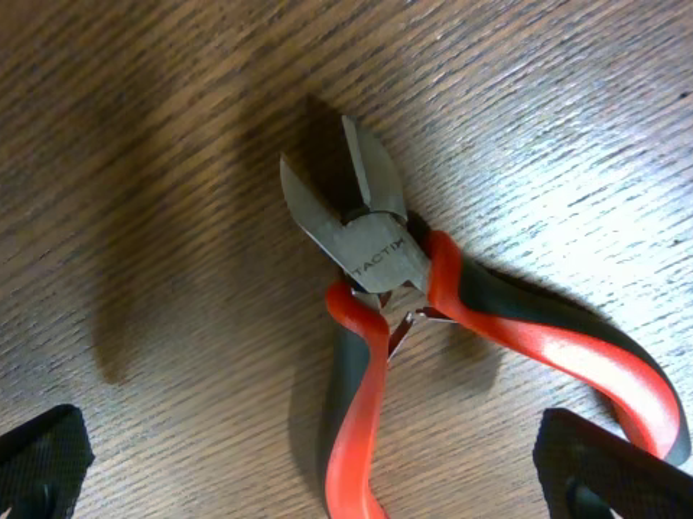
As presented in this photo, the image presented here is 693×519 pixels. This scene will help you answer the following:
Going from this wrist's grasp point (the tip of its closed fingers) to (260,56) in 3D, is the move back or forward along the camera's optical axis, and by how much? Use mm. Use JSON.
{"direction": "back", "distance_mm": 22}

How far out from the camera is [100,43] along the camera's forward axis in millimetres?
69

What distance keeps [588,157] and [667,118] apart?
14mm

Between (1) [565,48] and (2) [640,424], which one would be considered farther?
(2) [640,424]

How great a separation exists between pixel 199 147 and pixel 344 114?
0.082ft

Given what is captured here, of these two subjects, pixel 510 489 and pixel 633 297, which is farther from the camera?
pixel 510 489

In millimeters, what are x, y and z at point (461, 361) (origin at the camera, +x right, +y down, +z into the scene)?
(25, 22, 105)

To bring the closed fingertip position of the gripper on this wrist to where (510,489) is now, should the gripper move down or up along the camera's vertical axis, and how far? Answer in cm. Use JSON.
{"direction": "down", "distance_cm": 2.7}

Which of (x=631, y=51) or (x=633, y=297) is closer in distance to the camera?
(x=631, y=51)

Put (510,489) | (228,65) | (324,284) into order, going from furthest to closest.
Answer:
(510,489)
(324,284)
(228,65)

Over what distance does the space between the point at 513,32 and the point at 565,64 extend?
1.1 cm

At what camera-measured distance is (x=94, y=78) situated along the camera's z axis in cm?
7.1

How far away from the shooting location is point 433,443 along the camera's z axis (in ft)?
0.384

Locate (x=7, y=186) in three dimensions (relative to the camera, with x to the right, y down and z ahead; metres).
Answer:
(-0.059, -0.013, 0.077)

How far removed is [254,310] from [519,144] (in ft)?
0.190

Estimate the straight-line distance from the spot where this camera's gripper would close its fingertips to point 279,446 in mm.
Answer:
22

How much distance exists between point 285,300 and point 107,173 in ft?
0.132

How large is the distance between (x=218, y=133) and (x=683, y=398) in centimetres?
12.2

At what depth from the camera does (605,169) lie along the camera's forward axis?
0.088m

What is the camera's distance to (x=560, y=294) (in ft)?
0.328

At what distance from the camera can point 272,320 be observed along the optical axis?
0.312ft

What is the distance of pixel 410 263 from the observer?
81 millimetres

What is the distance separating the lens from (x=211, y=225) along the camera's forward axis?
0.276ft

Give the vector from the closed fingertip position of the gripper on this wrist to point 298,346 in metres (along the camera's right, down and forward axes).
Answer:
(-0.002, -0.016, 0.004)

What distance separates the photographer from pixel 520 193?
8.8cm

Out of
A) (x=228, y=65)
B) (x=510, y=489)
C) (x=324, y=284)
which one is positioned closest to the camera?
(x=228, y=65)

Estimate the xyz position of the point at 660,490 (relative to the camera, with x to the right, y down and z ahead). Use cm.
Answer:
(4.2, 3.1, 6.6)
